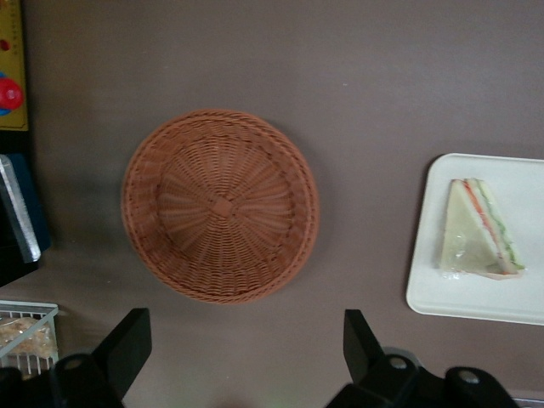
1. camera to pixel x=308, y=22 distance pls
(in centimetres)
About 46.5cm.
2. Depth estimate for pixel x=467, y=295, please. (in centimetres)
About 53.9cm.
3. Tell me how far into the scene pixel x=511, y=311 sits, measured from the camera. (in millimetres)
About 541mm.
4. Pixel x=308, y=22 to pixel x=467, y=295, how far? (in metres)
About 0.494m.
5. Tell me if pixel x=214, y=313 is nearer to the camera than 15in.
No.
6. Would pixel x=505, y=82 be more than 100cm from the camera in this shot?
No.
